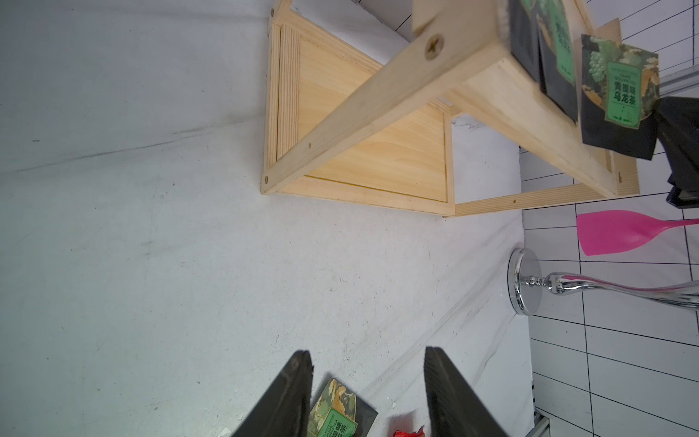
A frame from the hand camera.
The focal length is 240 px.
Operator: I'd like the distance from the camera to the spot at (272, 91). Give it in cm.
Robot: 23.9
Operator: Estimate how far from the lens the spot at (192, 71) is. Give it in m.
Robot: 0.216
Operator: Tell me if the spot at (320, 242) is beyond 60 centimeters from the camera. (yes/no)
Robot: No
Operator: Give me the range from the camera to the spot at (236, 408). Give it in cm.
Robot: 21.5
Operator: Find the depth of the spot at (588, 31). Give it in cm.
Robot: 22.5
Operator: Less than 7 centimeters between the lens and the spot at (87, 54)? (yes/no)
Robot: No
